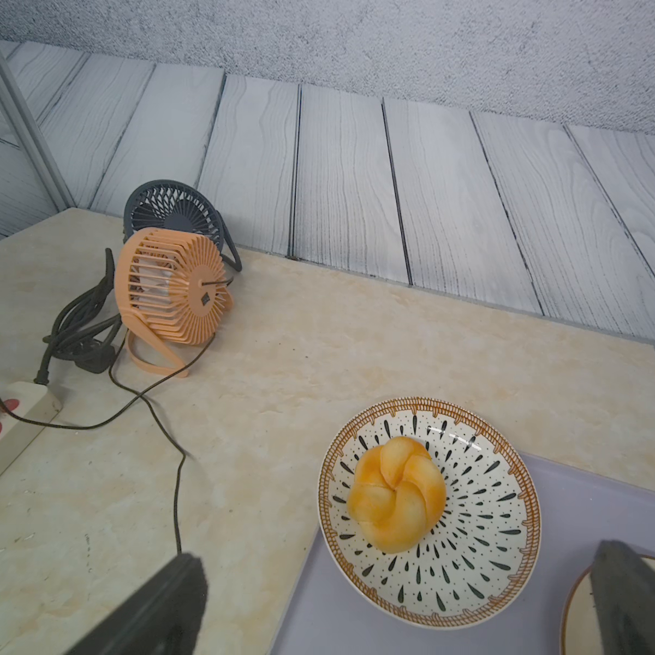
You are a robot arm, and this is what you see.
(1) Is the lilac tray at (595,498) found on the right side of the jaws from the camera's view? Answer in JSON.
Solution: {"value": true}
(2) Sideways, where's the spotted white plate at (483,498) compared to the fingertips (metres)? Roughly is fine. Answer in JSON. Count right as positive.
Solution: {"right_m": 0.09}
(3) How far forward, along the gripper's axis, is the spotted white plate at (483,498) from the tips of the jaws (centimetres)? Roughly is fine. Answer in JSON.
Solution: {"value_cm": 19}
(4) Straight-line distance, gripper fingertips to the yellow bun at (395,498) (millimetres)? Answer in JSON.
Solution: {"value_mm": 233}
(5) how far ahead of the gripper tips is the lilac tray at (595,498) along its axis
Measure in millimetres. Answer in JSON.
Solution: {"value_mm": 213}
